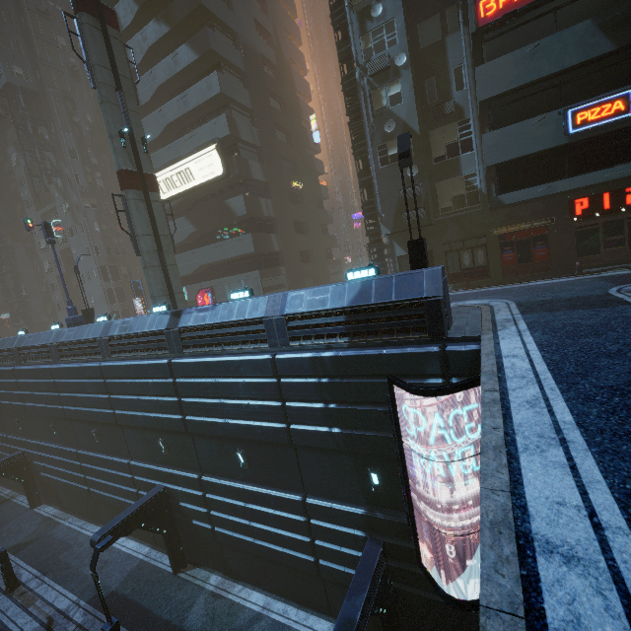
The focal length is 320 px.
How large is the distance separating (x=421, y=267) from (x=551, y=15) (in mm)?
13125

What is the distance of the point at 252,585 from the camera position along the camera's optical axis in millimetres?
15719

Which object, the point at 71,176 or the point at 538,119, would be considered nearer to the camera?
the point at 538,119

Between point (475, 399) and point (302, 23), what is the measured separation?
5935 cm

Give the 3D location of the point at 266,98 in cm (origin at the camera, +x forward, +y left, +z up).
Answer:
(2911, 450, 2006)

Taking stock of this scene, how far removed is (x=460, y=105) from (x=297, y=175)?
59.2 feet

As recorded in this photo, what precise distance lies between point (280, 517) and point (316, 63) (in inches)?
2332

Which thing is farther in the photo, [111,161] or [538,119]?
[111,161]

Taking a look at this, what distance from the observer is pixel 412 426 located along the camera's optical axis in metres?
9.84

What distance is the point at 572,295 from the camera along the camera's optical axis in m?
11.5

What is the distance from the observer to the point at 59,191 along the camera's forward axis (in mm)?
40594

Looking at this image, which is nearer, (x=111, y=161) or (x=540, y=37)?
(x=540, y=37)

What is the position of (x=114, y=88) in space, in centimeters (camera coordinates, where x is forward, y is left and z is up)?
(1755, 1116, 1264)

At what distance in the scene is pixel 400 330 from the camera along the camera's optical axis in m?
10.0

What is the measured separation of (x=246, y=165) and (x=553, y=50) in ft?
65.2

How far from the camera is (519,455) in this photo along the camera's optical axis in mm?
3816

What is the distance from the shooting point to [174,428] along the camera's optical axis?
1563 cm

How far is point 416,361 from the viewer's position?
9.34 m

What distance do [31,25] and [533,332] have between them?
58.8m

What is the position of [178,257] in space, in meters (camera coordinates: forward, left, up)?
(29.45, 12.75, 5.38)

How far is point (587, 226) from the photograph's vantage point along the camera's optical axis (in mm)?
16844

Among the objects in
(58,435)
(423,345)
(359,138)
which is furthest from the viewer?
(58,435)

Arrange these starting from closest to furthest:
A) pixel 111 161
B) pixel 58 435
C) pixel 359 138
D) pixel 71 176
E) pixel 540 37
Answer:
pixel 540 37 → pixel 359 138 → pixel 58 435 → pixel 71 176 → pixel 111 161
